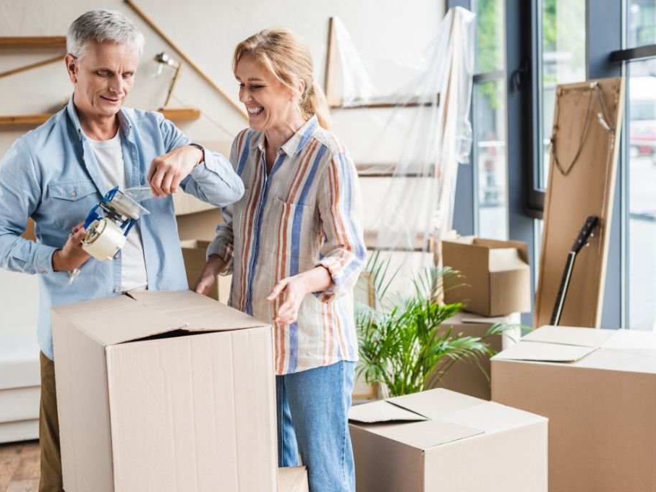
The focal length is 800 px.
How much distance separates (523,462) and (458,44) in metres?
2.31

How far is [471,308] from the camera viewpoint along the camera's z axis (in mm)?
3144

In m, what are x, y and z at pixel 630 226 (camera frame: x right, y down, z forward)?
(1.14, -0.07, 3.01)

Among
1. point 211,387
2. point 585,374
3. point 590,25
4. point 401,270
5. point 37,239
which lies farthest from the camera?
point 401,270

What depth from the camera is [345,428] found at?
1.58 meters

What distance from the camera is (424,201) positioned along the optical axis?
3669 mm

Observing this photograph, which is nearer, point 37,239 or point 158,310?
point 158,310

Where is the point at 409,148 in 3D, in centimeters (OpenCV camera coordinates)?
(38, -45, 372)

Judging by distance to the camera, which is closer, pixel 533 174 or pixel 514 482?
pixel 514 482

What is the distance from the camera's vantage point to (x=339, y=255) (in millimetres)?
1457

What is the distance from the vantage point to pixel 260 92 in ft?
5.10

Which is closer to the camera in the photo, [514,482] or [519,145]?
[514,482]

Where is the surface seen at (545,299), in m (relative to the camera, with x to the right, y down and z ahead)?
(0.84, 0.20, 3.08)

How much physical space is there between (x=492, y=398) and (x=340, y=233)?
1.03 meters

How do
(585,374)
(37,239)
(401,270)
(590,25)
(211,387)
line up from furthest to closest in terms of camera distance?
(401,270) → (590,25) → (585,374) → (37,239) → (211,387)

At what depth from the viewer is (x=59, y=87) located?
381cm

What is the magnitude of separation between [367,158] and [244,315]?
2769 millimetres

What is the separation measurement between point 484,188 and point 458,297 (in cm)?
117

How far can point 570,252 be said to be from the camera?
9.07 feet

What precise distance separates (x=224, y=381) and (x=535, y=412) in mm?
1267

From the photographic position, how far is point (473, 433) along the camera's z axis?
1789 millimetres

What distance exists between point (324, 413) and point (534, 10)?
103 inches

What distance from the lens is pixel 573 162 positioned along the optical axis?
9.69 feet
